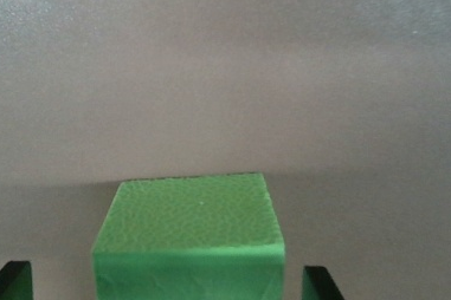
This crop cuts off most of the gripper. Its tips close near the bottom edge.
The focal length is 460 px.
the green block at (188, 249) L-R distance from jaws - Right 0.3 inches.
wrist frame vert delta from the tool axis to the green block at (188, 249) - Up 0.9 inches.
